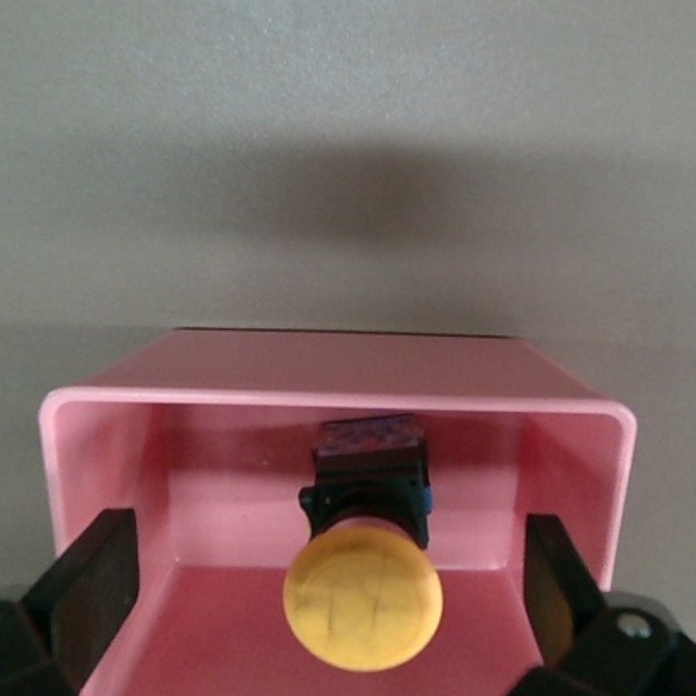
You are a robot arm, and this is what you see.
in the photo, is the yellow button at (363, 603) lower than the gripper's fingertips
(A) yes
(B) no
(A)
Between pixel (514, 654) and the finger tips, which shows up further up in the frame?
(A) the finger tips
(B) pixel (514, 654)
(A)
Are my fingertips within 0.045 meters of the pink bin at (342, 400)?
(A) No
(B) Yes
(B)
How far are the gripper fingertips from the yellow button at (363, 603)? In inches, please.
0.7 inches.
